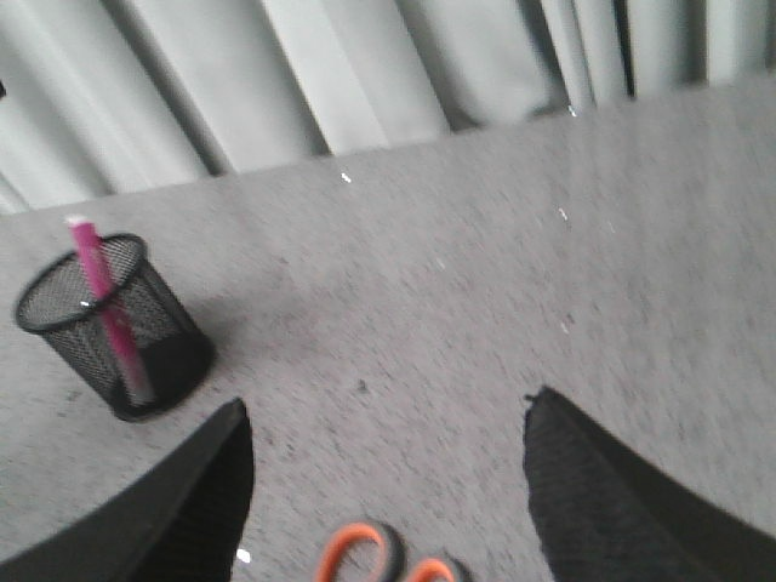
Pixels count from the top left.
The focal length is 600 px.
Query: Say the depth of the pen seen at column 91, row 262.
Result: 38.7 centimetres
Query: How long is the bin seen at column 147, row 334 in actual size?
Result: 12.7 centimetres
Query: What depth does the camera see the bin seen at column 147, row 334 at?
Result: 40.2 centimetres
